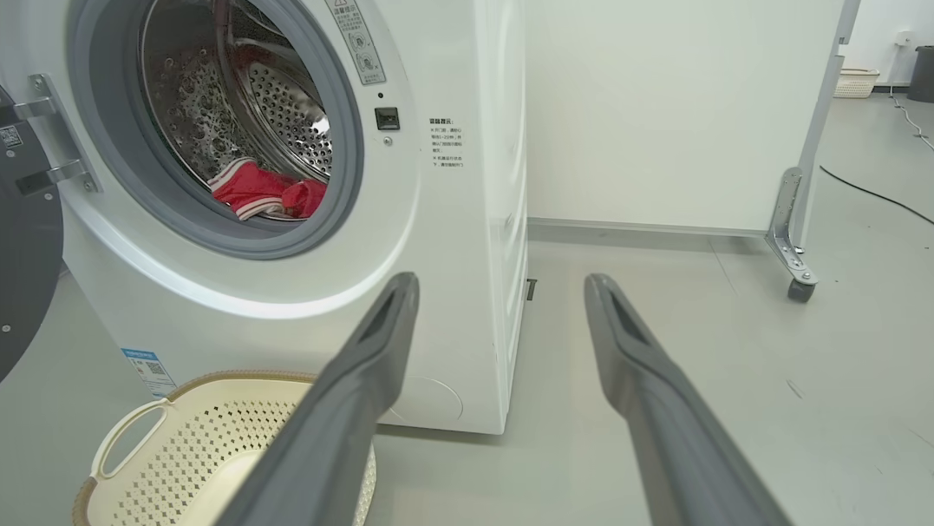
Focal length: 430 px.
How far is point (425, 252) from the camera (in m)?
0.449
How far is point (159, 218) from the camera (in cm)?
49.9
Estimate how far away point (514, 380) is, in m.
0.724
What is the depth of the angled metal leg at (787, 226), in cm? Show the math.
Real size ≈ 24.5 cm
Edges: (781, 186), (798, 300)
Apparent size = sqrt((798 - 781)^2 + (300 - 186)^2) = 115 px
Depth = focal length * real size / apparent size = 430 * 24.5 / 115 = 91.6 cm
